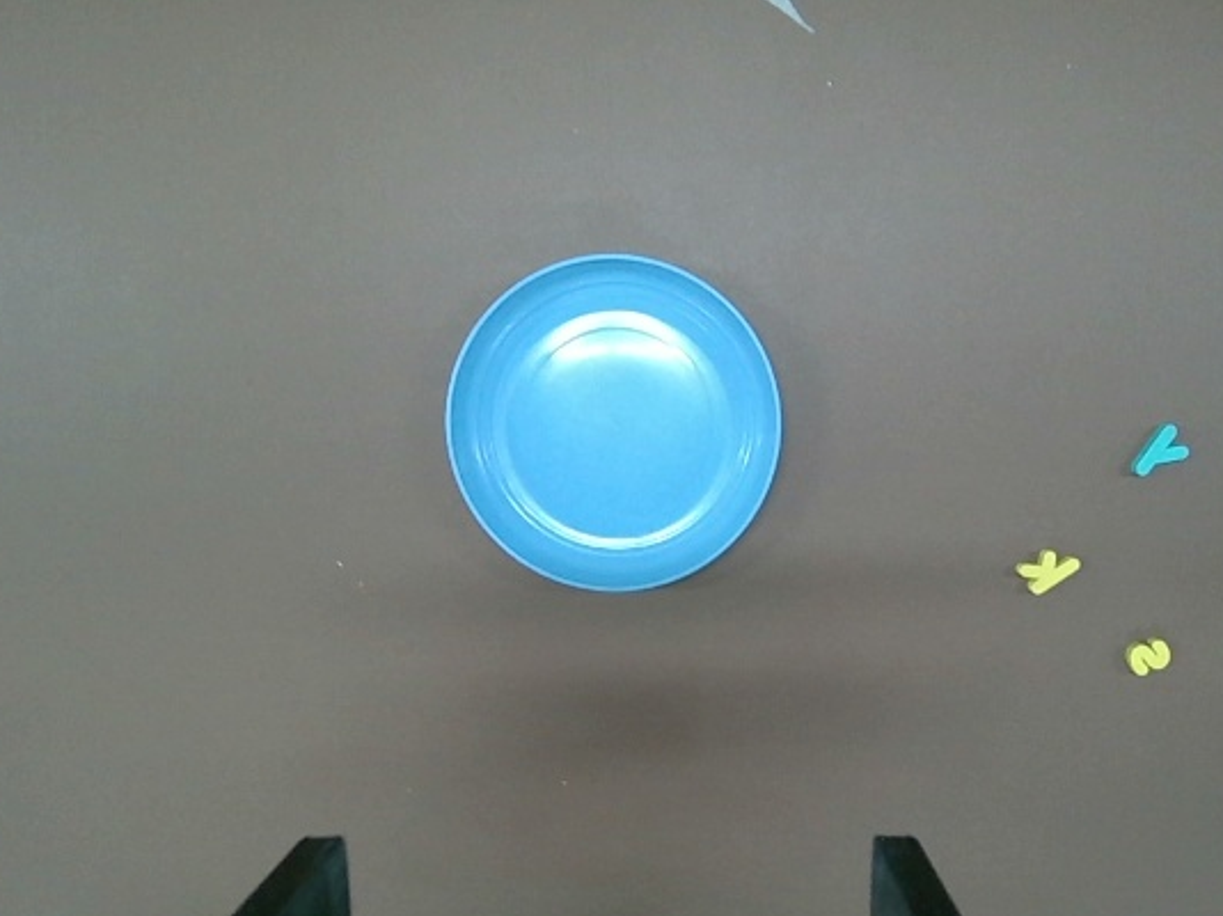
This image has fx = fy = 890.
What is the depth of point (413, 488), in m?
0.554
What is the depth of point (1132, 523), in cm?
54.6
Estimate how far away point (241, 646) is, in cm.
57.3
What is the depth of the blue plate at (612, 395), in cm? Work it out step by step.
True size ≈ 19.7 cm
Opposite edges: (613, 255), (613, 589)
Size in pixels = 589 - 255 = 334 px
Distance = focal length × true size / size in pixels = 890 × 19.7 / 334 = 52.5 cm
